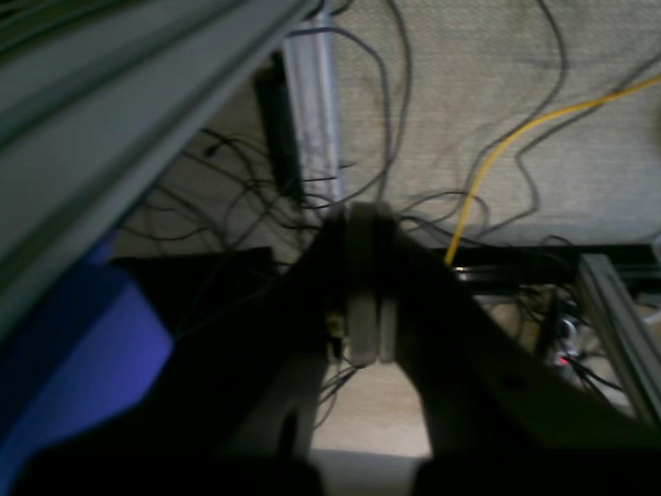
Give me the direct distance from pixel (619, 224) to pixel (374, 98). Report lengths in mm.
496 mm

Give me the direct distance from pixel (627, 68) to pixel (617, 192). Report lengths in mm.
209 mm

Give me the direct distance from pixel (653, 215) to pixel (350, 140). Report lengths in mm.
549 mm

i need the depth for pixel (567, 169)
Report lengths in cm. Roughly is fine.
58 cm

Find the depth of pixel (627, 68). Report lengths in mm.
474 mm

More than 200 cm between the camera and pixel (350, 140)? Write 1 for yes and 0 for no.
0

